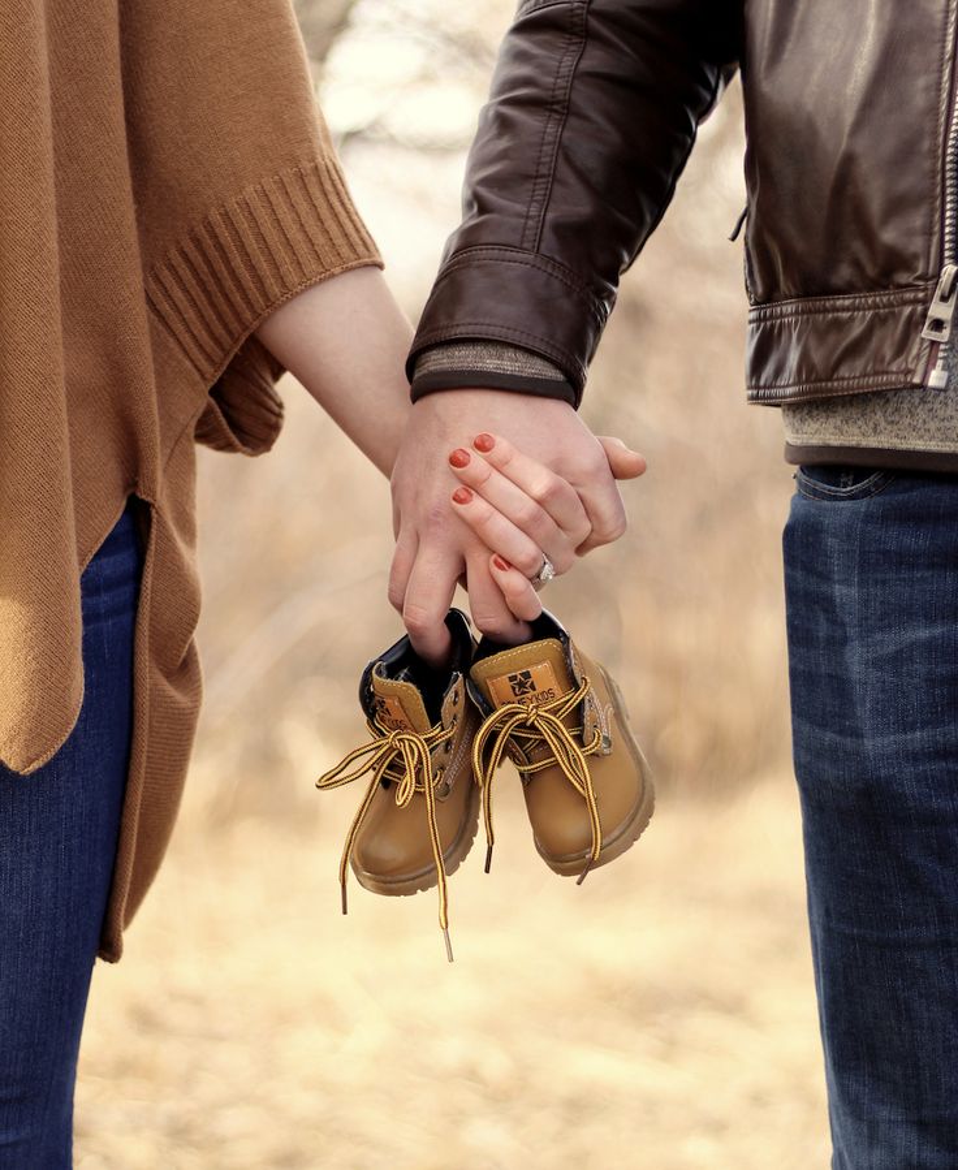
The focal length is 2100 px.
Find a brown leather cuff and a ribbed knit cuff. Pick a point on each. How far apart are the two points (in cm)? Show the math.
Brown leather cuff: at (513, 310), depth ~ 119.3 cm
Ribbed knit cuff: at (254, 286), depth ~ 117.8 cm
Difference in the image plane ~ 14.6 cm
Depth difference = 119.3 - 117.8 = 1.5 cm
Distance = sqrt(difference in the image plane**2 + depth difference**2) = sqrt(14.6**2 + 1.5**2) = 14.7 cm
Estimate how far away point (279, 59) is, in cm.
116.3
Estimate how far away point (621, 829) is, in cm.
124.5
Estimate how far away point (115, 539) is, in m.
1.134
